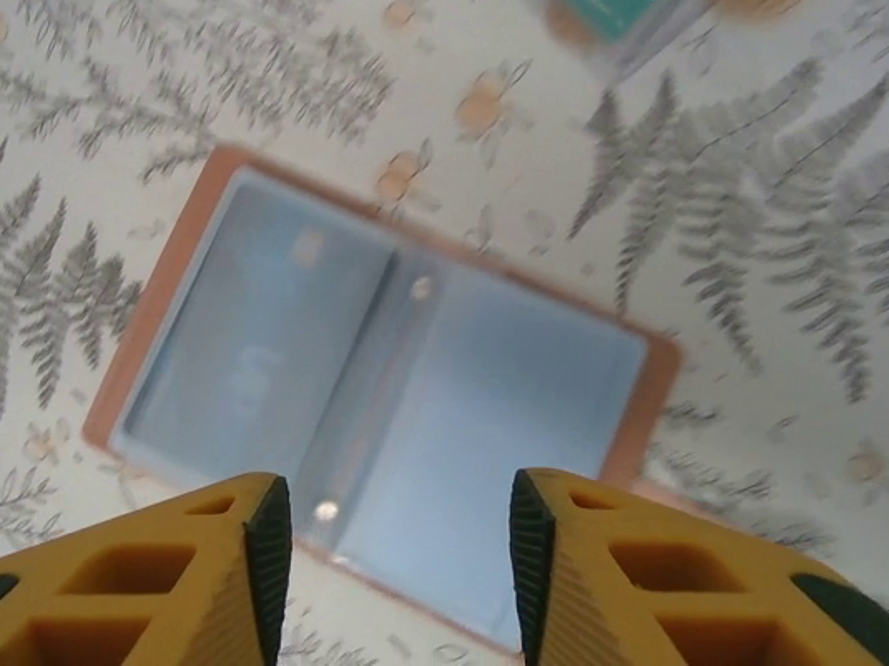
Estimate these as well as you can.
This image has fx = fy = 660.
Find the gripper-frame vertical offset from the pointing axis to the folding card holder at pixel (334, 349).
down by 4.3 cm
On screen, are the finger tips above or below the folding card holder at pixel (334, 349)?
below
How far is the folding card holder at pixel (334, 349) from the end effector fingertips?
about 11.5 cm
